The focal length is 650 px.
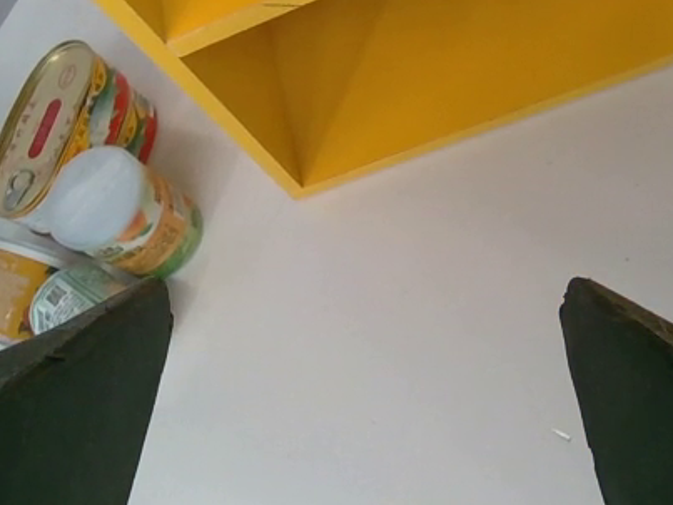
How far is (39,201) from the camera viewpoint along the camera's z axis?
18.59 inches

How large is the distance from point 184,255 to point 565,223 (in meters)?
0.278

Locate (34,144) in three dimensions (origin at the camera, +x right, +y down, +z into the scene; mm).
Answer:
(-226, -81, 494)

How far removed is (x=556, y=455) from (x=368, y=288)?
15.9 centimetres

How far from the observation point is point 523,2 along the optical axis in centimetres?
47.3

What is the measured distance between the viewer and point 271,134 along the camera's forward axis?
44.9cm

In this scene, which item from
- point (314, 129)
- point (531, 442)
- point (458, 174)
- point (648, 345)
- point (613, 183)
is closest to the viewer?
point (648, 345)

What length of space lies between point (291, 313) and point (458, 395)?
0.428 feet

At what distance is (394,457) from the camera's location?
40.8 cm

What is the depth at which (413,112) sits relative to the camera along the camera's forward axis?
473mm

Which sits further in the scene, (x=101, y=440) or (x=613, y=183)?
(x=613, y=183)

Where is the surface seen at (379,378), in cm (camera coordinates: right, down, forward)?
(2.9, 8.1, 42.7)

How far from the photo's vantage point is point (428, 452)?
1.318 feet

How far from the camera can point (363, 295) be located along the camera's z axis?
450 mm

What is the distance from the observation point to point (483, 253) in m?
0.430

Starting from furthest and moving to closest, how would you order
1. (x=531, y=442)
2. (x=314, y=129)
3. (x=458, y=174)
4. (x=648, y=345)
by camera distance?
(x=314, y=129)
(x=458, y=174)
(x=531, y=442)
(x=648, y=345)

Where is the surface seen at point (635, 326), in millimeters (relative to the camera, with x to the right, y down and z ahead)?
(51, 13, 109)

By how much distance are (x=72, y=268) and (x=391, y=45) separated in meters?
0.289

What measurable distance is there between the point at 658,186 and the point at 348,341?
0.226 meters

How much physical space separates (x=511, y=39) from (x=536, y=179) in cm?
11.2

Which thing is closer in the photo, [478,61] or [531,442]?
[531,442]

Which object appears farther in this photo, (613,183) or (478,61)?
(478,61)

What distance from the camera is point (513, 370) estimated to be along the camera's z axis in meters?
0.400
